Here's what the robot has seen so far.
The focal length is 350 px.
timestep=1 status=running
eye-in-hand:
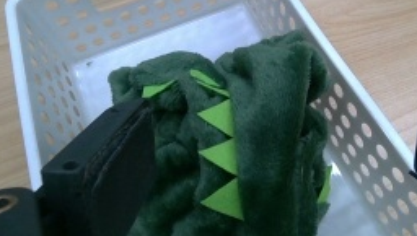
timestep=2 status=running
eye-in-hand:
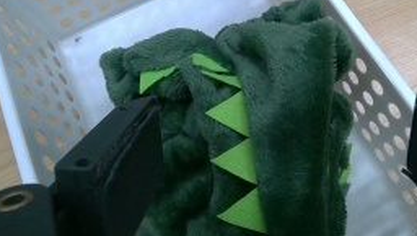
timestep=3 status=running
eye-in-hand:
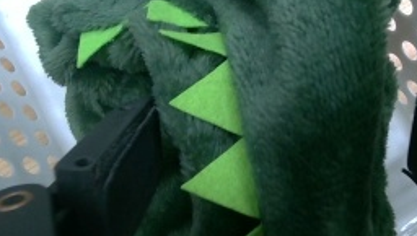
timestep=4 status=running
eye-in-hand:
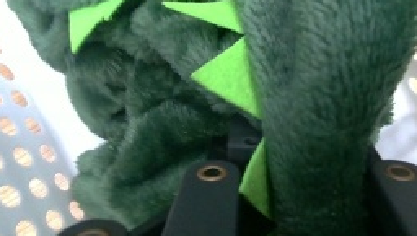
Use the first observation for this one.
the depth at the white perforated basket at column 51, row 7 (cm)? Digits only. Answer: 25.3
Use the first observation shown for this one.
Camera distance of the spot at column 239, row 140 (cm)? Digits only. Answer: 14.6
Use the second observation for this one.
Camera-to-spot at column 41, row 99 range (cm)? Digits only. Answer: 20.6
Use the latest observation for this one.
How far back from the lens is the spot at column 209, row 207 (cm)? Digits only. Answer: 6.6
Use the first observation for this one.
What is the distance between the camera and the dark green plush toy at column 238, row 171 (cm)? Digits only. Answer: 14.2
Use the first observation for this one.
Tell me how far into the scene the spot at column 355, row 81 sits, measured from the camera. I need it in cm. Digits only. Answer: 18.4
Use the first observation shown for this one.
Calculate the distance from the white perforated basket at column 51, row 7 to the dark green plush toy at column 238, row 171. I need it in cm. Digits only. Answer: 19.1
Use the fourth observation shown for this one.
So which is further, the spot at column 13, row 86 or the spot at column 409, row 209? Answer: spot at column 13, row 86
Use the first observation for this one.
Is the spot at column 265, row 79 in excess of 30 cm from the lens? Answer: No
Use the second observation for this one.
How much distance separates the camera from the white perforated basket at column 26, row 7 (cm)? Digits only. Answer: 23.2
